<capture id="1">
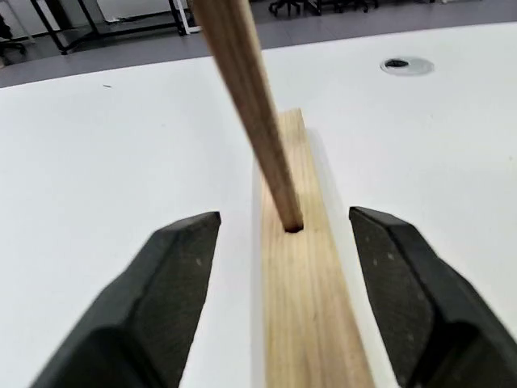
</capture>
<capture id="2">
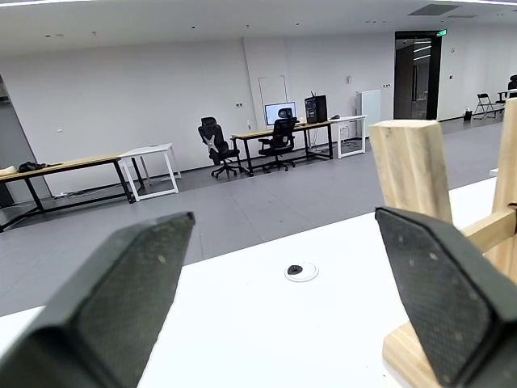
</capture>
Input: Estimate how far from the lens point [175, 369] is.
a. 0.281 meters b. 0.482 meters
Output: a
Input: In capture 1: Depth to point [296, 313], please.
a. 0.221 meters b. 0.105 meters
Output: b
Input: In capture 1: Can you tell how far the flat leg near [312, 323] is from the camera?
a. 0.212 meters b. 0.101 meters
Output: b
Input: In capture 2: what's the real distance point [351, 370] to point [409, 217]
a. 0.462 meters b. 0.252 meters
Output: b
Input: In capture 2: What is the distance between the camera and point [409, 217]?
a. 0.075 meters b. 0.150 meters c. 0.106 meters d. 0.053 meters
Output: a
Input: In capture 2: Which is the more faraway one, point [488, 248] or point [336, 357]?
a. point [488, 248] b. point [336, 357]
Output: b
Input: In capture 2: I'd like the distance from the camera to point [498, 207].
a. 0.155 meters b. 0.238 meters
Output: b
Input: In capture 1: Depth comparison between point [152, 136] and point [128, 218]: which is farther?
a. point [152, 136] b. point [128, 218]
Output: a
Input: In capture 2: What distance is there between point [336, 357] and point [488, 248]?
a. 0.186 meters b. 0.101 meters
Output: a
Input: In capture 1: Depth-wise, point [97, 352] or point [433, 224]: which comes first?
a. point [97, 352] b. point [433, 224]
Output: a
